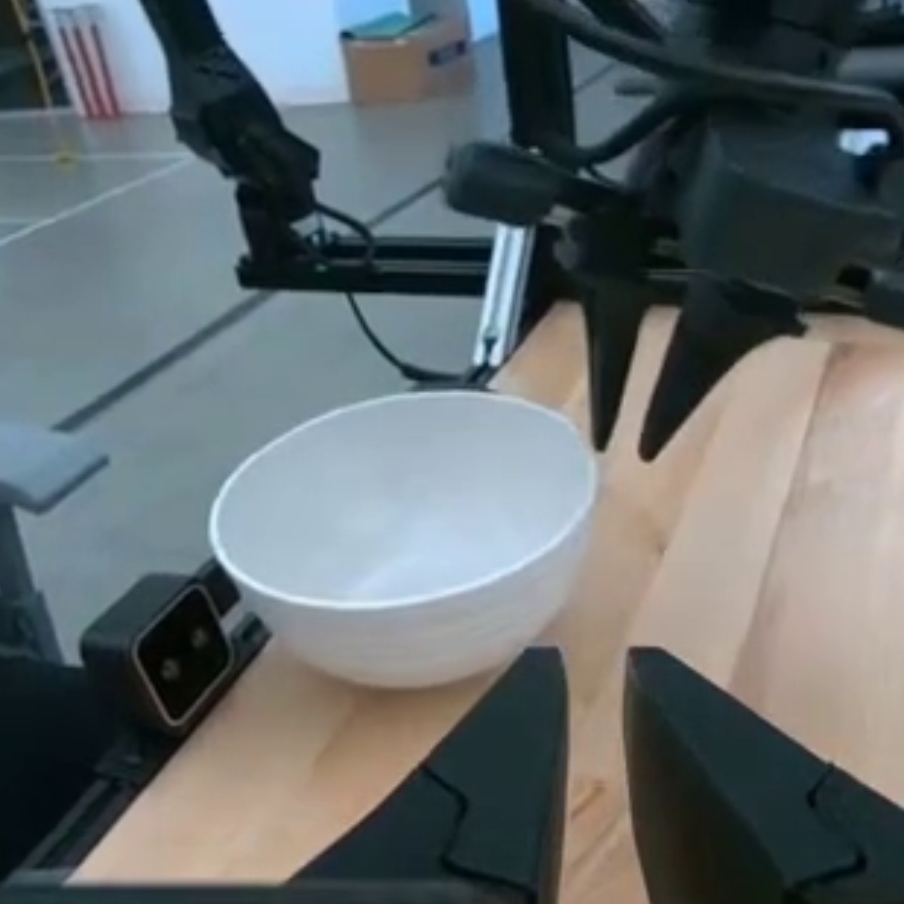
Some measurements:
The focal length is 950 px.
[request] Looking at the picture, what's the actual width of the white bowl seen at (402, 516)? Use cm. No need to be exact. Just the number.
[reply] 14
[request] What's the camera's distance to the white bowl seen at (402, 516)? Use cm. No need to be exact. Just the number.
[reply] 41
